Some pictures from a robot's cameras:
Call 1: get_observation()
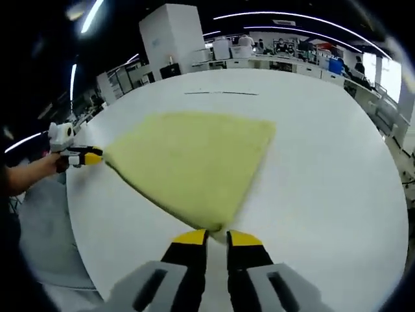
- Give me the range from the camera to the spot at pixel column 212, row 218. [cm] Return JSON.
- {"answer_cm": 13.3}
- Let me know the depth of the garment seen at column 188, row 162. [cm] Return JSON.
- {"answer_cm": 19.8}
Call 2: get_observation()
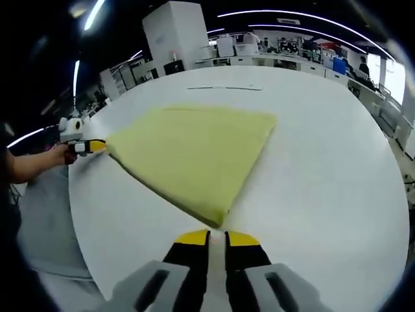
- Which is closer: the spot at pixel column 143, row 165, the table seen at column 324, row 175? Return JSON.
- {"answer": "table seen at column 324, row 175"}
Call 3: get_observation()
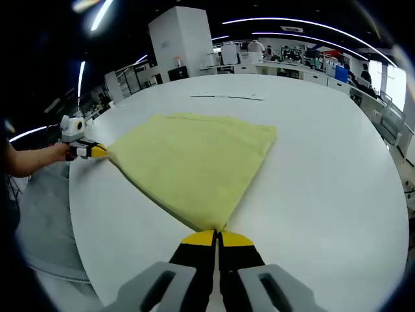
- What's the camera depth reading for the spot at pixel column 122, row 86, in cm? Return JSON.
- {"answer_cm": 406.2}
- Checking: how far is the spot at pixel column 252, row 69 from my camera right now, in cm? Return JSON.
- {"answer_cm": 173.1}
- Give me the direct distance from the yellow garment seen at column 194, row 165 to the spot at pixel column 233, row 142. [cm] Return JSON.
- {"answer_cm": 6.9}
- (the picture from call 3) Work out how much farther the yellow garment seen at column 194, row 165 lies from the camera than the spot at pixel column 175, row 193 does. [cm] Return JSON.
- {"answer_cm": 2.8}
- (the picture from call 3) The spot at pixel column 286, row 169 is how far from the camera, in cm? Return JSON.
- {"answer_cm": 16.9}
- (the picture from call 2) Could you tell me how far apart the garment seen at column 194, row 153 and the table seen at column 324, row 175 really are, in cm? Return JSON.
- {"answer_cm": 18.3}
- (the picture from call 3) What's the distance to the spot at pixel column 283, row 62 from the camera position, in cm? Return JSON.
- {"answer_cm": 316.5}
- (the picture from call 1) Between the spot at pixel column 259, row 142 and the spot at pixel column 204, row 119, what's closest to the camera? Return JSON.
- {"answer": "spot at pixel column 259, row 142"}
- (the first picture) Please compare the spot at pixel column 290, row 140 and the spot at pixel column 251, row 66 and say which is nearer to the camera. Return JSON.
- {"answer": "spot at pixel column 290, row 140"}
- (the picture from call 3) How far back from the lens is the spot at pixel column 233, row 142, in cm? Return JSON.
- {"answer_cm": 20.6}
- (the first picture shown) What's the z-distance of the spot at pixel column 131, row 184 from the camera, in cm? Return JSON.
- {"answer_cm": 19.5}
